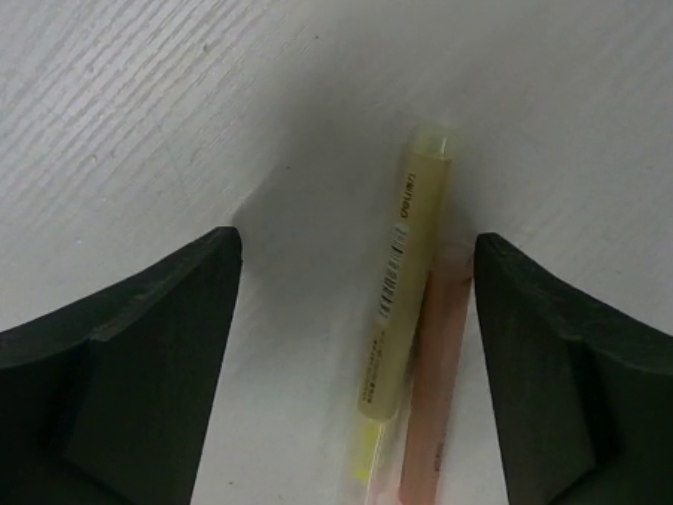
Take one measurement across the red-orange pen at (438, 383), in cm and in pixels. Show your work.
True size ≈ 1.1 cm
Opposite edges: (415, 380), (454, 386)
Size in the image = √((454 - 415)² + (386 - 380)²) = 39 px
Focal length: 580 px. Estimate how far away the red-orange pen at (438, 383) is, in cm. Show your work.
Depth = focal length · true size / size in the image = 580 · 1.1 / 39 = 16.4 cm
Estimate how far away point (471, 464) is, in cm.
17.2
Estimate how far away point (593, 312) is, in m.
0.09
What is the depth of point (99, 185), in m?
0.14
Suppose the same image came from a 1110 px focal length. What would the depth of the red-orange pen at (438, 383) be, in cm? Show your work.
Depth = focal length · true size / size in the image = 1110 · 1.1 / 39 = 31.3 cm
